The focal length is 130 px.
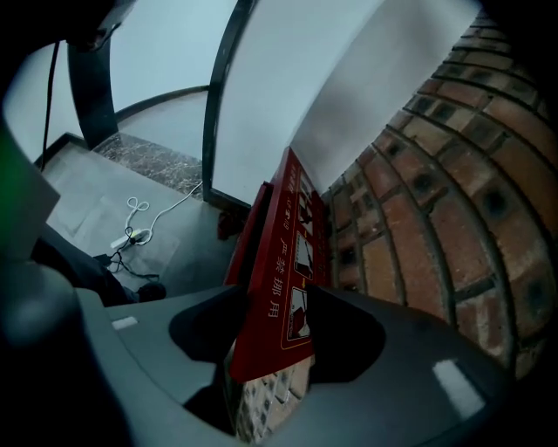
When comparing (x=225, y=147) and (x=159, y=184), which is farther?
(x=159, y=184)

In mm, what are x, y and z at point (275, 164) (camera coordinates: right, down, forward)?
(-8, -250, 577)

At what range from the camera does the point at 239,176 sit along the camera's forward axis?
2.208 feet

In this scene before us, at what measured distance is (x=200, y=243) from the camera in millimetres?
725

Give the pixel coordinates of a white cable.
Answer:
(152, 226)

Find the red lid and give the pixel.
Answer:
(288, 263)

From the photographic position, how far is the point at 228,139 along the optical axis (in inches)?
20.23

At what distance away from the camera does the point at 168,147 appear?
0.958 m

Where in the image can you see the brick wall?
[453,193]

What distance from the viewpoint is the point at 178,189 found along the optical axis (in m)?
0.822

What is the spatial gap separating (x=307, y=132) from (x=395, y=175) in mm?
222

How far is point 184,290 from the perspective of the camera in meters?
0.564

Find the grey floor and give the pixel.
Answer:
(88, 188)

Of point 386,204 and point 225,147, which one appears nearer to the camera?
point 386,204

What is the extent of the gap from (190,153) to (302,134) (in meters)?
1.216

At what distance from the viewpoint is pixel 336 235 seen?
11.60 inches

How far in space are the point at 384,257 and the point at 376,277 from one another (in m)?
0.033

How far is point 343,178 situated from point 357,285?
284mm

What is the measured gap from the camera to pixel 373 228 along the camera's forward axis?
8.06 inches

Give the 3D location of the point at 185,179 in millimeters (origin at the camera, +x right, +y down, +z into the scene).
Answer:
(-717, -310, 881)

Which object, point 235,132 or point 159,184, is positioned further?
point 159,184
